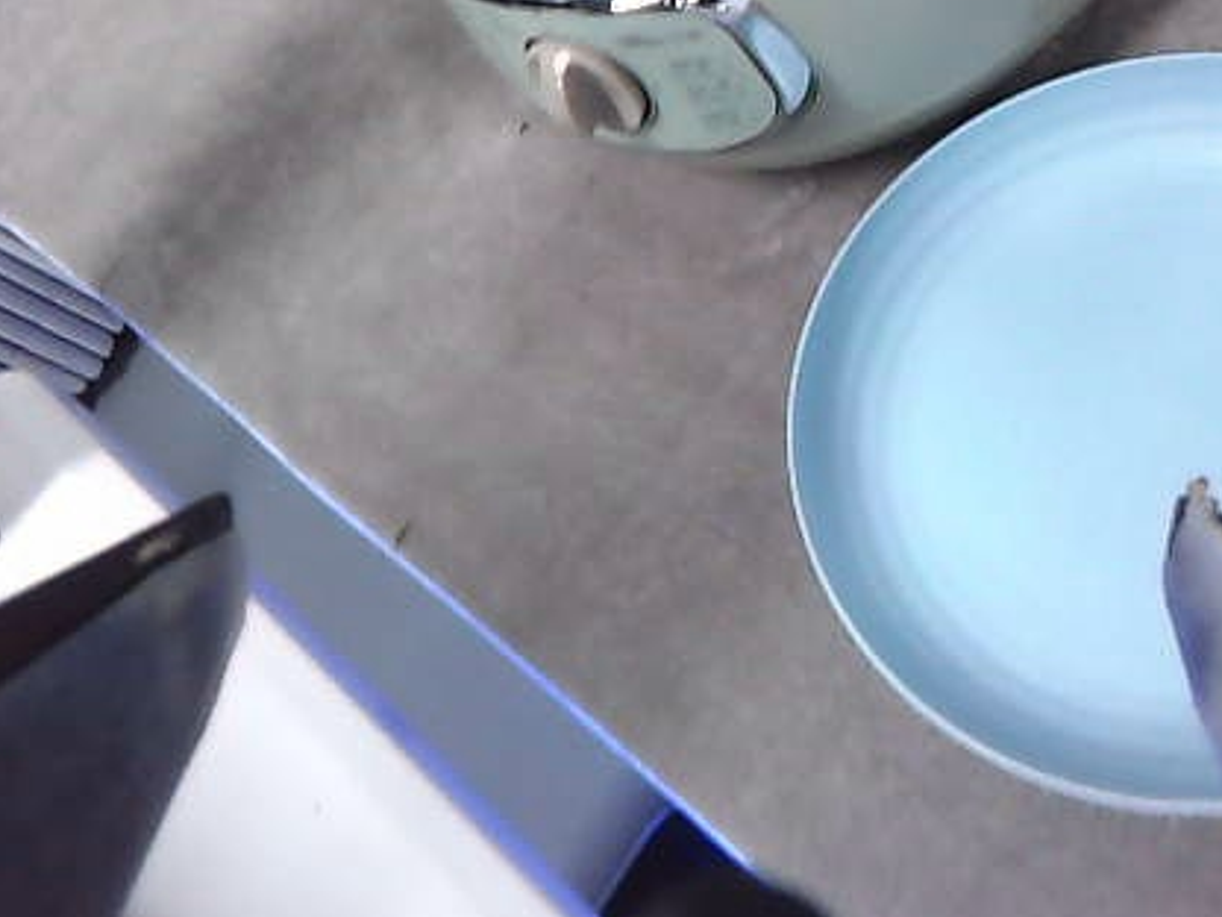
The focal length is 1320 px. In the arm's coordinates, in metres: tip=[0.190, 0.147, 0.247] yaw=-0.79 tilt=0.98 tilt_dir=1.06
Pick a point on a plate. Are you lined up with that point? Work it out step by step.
Plate: at (1217, 412)
Going straight down, the gripper lands at: (1073, 865)
Offset right in the picture: about 0.054 m
Offset up in the picture: about 0.106 m
Picture right, in the arm's axes = (cos(yaw), sin(yaw)) = (cos(-0.79), sin(-0.79)) = (0.704, -0.710)
Picture up, in the arm's axes = (-sin(yaw), cos(yaw)) = (0.710, 0.704)
Move = offset right * picture right + offset up * picture up = 0.054 * (0.704, -0.710) + 0.106 * (0.710, 0.704) = (0.113, 0.036) m
Target = tip + move = (0.190, 0.147) + (0.113, 0.036) = (0.303, 0.183) m
Length of the move = sqrt(0.113^2 + 0.036^2) = 0.119 m
Lined up (within 0.02 m)? 0.119 >= 0.02, so no
